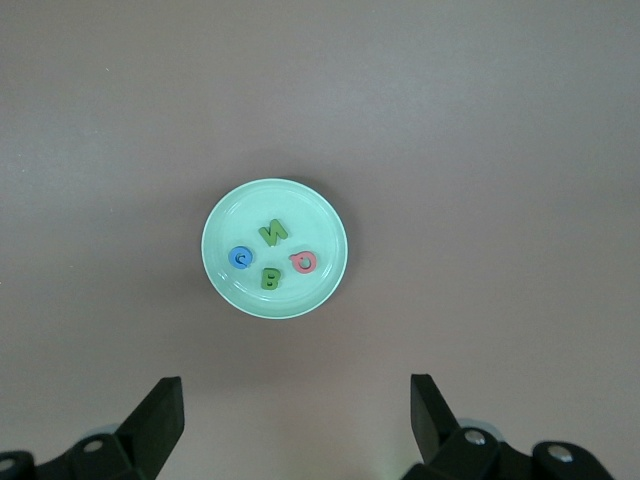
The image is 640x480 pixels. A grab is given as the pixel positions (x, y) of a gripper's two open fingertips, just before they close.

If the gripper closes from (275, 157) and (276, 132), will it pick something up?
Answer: No

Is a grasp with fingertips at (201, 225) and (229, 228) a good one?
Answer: Yes

